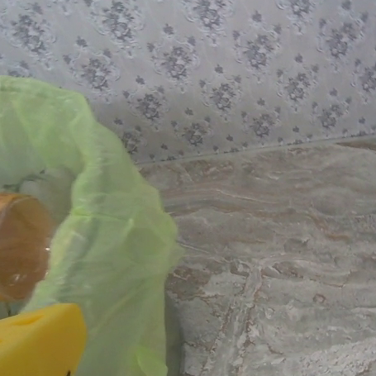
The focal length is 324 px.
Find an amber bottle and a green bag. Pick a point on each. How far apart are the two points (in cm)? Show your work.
Amber bottle: at (9, 256), depth ≈ 19.0 cm
Green bag: at (113, 228), depth ≈ 14.0 cm
Offset in the image plane ≈ 8.5 cm
Depth offset = 19.0 - 14.0 = 5.0 cm
Straight-line distance = sqrt(offset in the image plane^2 + depth offset^2) = sqrt(8.5^2 + 5.0^2) = 9.9 cm
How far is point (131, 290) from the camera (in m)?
0.14
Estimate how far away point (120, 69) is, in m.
0.45
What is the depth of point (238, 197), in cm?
49.6
